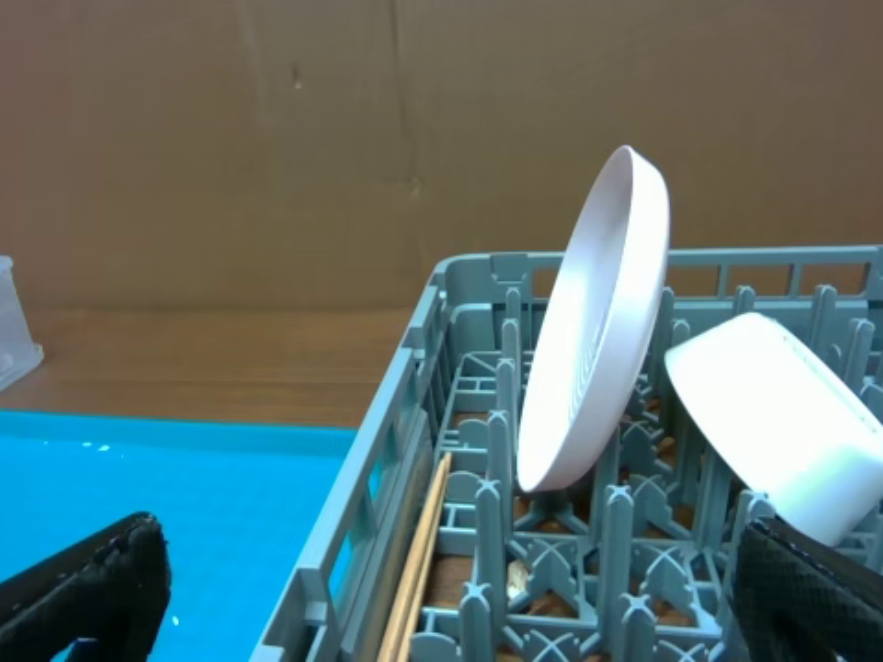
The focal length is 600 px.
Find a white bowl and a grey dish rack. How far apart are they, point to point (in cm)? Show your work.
White bowl: at (584, 401), depth ~ 24.0 cm
Grey dish rack: at (661, 567), depth ~ 27.6 cm
Difference across the image ~ 9.3 cm
Depth difference = 27.6 - 24.0 = 3.6 cm
Distance = sqrt(difference across the image**2 + depth difference**2) = sqrt(9.3**2 + 3.6**2) = 10.0 cm
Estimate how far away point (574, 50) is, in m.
0.513
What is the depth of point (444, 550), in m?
0.330
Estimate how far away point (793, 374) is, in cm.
26.6
